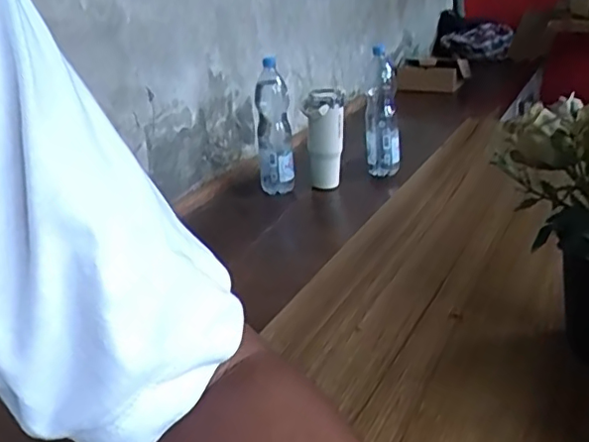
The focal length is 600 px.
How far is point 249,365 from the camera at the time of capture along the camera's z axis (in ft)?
0.885

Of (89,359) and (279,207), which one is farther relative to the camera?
(279,207)

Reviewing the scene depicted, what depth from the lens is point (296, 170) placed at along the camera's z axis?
1.580 metres

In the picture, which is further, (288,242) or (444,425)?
(288,242)

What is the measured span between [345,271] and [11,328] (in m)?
0.323

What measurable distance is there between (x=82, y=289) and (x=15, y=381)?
0.047 metres

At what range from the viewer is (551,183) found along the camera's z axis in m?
0.360

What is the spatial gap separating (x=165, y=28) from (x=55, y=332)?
129.3cm

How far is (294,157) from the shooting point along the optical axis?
160.2 centimetres

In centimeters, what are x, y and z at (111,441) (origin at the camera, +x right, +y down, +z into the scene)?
(-7.7, 9.3, 25.3)

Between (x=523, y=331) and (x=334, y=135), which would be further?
(x=334, y=135)

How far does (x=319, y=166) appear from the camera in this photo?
1.542 metres

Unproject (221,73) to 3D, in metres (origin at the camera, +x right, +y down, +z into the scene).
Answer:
(-0.196, -0.397, 1.616)

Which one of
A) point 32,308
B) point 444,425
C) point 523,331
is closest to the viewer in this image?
point 32,308

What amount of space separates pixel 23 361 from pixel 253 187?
1.471 m

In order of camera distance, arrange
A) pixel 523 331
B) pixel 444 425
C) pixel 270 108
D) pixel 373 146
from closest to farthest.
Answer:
pixel 444 425
pixel 523 331
pixel 270 108
pixel 373 146

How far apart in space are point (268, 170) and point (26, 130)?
1.393 m

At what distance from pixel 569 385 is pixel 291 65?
5.705 ft

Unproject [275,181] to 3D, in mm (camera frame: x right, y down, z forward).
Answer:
(-51, -103, 1575)

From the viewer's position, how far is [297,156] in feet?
5.236

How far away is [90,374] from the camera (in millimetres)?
240

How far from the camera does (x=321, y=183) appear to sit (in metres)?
1.549

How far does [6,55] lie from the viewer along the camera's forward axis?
8.43 inches
